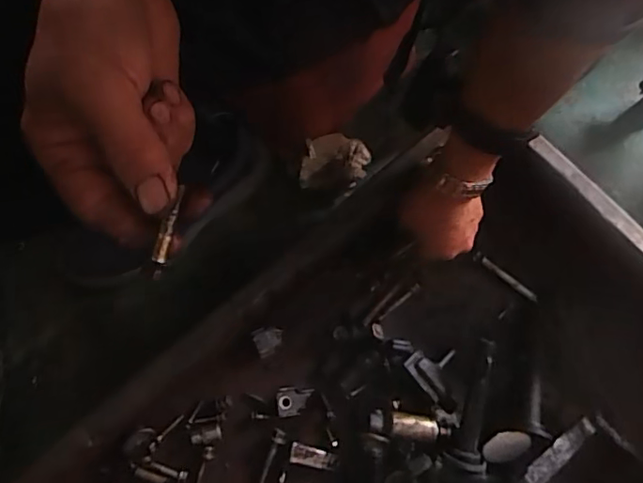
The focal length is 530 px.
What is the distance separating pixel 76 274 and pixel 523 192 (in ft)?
1.672

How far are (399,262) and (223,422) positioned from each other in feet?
0.828

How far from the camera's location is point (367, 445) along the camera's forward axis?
1.823 ft

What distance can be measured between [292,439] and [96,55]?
1.492 ft

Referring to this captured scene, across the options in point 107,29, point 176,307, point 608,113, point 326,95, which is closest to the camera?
point 107,29

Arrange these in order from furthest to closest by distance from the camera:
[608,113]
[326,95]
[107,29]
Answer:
[608,113], [326,95], [107,29]

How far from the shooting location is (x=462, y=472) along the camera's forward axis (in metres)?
0.549

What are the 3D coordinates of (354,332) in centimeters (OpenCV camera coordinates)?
(3.2, 9.4, 58.0)

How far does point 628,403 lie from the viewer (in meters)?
0.566

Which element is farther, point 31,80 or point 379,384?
point 379,384

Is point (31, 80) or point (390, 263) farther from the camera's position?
point (390, 263)

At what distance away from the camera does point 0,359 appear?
53.3cm

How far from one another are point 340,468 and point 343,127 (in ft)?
1.262

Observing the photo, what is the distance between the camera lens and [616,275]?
0.587 meters

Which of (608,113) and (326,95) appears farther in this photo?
(608,113)

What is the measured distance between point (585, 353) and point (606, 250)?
11.0 cm

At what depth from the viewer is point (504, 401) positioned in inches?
22.97

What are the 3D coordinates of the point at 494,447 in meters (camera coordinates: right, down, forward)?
(0.166, 0.199, 0.557)

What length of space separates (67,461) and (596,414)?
0.504 meters

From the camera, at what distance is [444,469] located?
0.550 m

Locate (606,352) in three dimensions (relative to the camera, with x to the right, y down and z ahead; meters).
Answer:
(0.288, 0.110, 0.581)

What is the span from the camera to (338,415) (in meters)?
0.574

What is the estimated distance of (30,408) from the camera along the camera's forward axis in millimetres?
559
